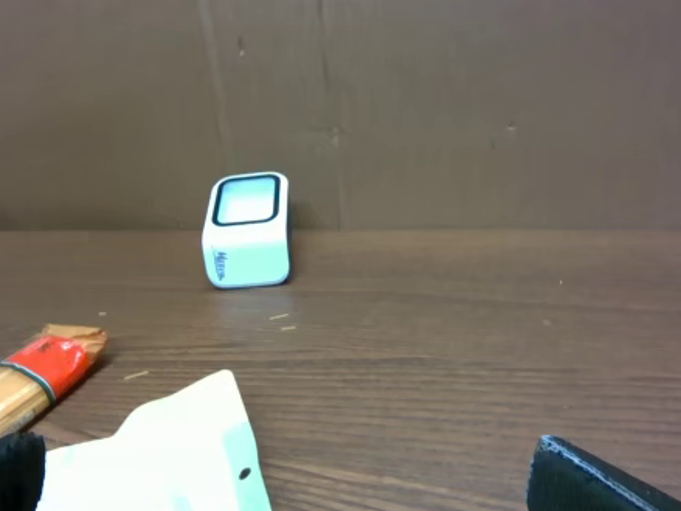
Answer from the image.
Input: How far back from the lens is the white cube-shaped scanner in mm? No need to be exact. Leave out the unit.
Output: 517
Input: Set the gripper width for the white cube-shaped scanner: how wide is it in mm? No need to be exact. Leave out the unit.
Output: 89
